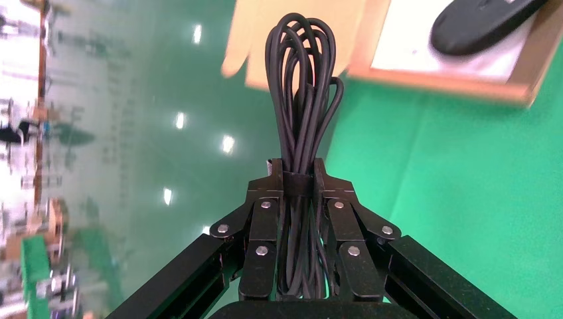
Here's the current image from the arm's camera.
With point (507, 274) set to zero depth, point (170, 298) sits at -19.7 centimetres.
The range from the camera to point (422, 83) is 31.6 centimetres.
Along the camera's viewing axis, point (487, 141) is 28.6 centimetres out.
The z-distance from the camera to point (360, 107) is 38.0 centimetres.
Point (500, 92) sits 27.5 centimetres from the camera.
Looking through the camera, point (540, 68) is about 25.6 centimetres away.
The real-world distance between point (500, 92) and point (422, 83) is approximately 7.2 centimetres.
